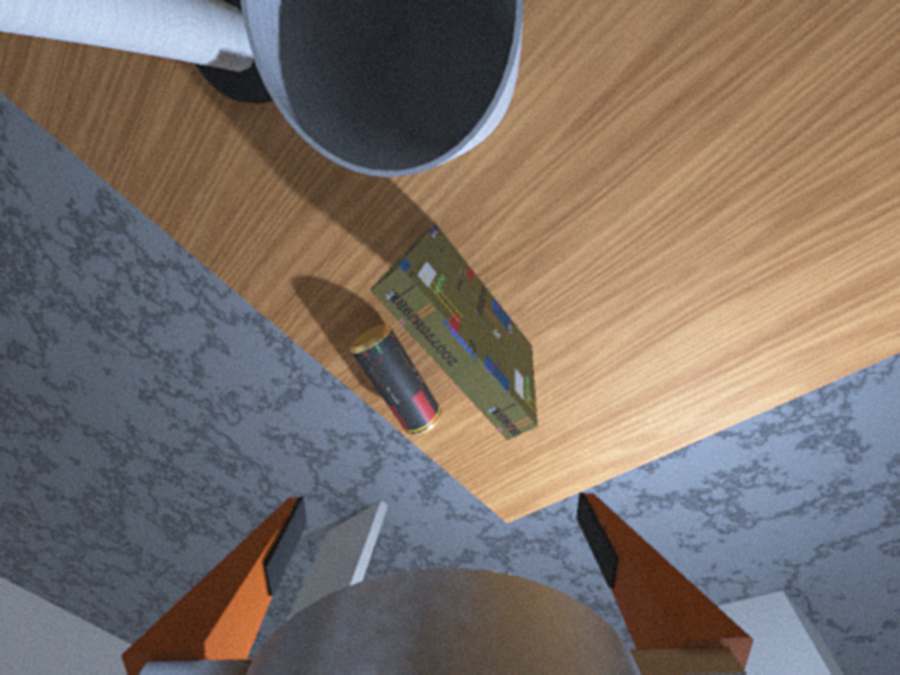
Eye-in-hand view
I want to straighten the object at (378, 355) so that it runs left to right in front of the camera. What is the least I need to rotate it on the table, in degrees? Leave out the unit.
63
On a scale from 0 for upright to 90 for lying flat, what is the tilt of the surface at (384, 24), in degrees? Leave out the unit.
2
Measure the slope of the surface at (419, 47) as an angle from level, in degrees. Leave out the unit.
0
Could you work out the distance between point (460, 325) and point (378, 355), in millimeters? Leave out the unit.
147
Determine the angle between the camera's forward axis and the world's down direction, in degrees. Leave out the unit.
30
